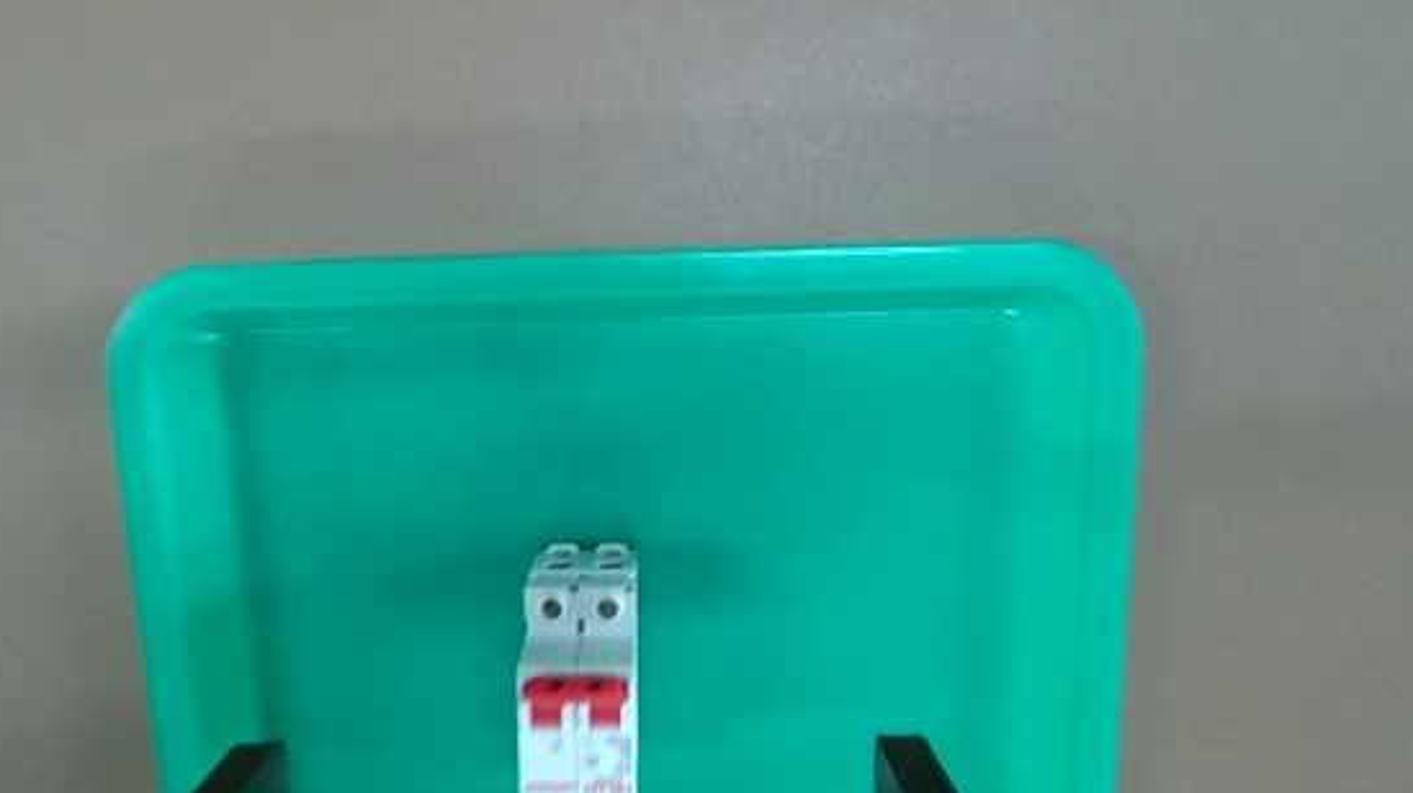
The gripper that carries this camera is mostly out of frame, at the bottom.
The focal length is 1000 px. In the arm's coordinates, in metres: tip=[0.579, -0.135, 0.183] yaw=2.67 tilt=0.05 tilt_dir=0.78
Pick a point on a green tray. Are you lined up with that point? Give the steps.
Green tray: pixel (860, 454)
Where the gripper would land: (619, 475)
Offset right in the picture ≈ 0.084 m
Offset up in the picture ≈ 0.007 m
Picture right, in the arm's axes = (cos(yaw), sin(yaw)) = (cos(2.67), sin(2.67)) = (-0.891, 0.454)
Picture up, in the arm's axes = (-sin(yaw), cos(yaw)) = (-0.454, -0.891)
Move = offset right × picture right + offset up × picture up = 0.084 × (-0.891, 0.454) + 0.007 × (-0.454, -0.891) = (-0.078, 0.032) m
New position = tip + move = (0.579, -0.135) + (-0.078, 0.032) = (0.501, -0.103) m
Length of the move = √((-0.078)² + 0.032²) = 0.084 m
Lined up (within 0.02 m)? 0.084 ≥ 0.02, so no
